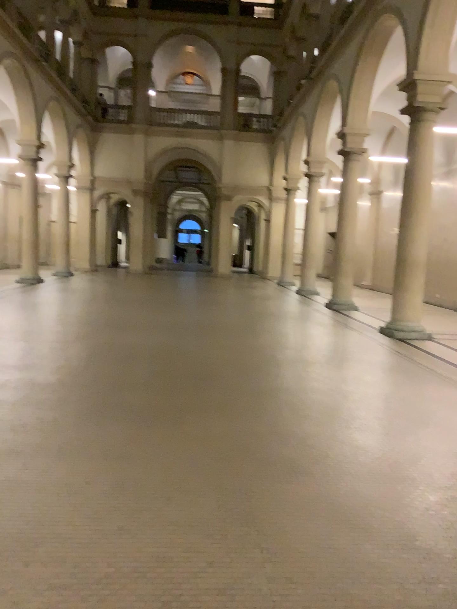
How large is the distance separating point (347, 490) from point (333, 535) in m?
0.54

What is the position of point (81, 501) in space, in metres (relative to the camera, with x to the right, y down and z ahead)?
(-0.84, 1.17, 2.90)

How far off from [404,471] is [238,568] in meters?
1.64

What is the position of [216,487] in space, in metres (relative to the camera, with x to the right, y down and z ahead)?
(-0.07, 1.18, 3.14)

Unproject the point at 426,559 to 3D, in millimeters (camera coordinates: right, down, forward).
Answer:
(991, 1305, 2527)

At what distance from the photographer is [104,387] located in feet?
16.4

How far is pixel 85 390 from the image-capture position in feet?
16.0

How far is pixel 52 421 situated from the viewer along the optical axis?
4.10 metres

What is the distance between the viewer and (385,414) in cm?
467

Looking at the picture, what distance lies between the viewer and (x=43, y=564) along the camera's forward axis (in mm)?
2352

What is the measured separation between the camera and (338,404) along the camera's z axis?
488 cm

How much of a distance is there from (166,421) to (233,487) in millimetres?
1235

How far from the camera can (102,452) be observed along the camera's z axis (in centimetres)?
357

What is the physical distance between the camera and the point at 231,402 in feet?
15.9

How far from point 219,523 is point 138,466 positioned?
0.85 m

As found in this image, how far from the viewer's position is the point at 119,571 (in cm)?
232
